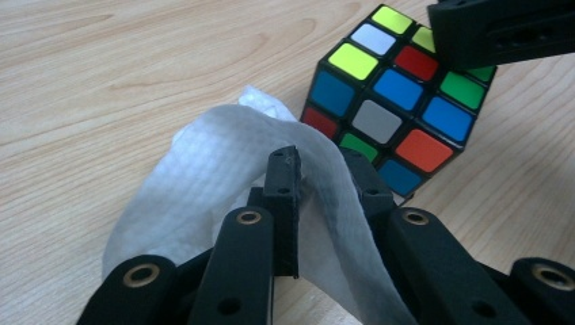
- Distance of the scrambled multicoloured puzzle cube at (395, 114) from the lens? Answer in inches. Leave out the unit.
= 3.9
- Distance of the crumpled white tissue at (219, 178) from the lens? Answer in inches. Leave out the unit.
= 4.4
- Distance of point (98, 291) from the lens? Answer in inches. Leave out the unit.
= 2.1
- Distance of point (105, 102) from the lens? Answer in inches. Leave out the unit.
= 5.7
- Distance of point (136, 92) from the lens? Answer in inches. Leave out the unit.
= 6.0
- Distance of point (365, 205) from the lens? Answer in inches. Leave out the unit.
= 2.9
